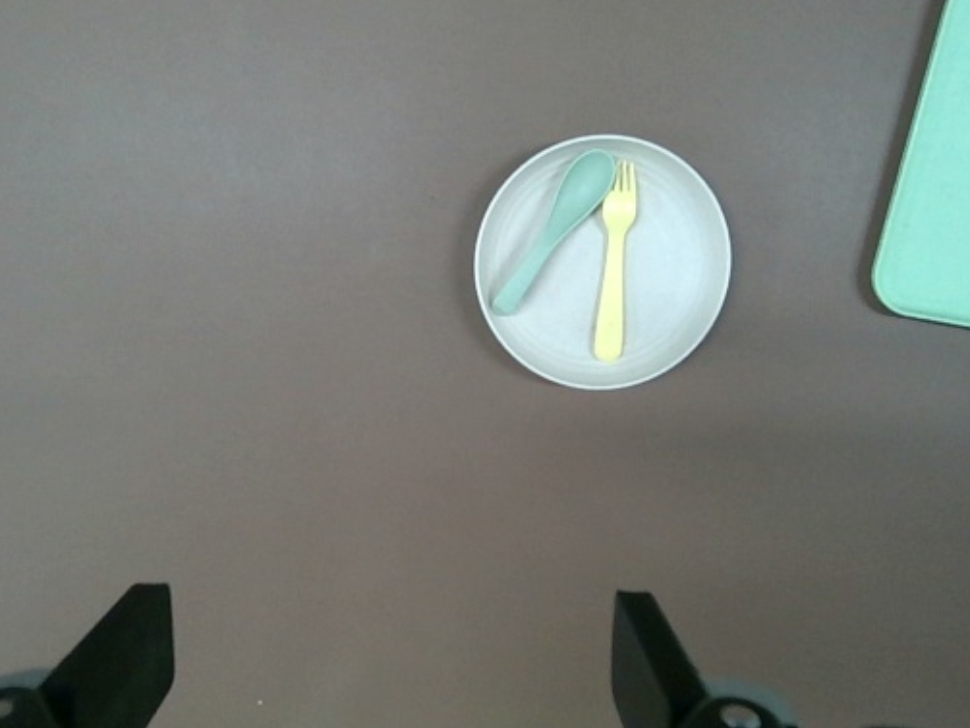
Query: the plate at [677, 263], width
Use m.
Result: ~0.197 meters
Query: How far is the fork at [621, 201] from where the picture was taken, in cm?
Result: ~57.9 centimeters
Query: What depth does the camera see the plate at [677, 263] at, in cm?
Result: ~59.0 centimeters
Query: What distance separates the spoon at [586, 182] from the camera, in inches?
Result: ~22.5 inches
